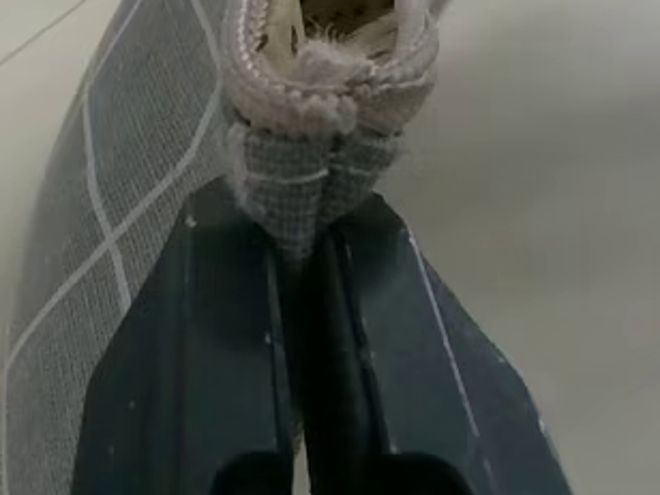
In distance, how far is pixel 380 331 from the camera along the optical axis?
0.068 metres

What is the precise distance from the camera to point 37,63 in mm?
330

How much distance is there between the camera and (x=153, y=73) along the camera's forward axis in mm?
139

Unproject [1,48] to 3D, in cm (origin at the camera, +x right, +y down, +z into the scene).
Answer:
(-14.2, -8.6, 34.3)

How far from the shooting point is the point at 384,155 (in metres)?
0.074

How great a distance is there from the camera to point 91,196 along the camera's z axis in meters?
0.139

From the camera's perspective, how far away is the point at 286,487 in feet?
0.207

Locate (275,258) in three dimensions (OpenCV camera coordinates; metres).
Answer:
(-0.005, 0.001, 0.073)

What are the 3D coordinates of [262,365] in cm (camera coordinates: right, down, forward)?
(-0.5, 0.9, 6.4)

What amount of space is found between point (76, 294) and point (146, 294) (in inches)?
2.56

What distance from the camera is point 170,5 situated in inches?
5.55

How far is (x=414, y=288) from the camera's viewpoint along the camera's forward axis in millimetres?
72

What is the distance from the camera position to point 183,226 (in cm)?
7.4
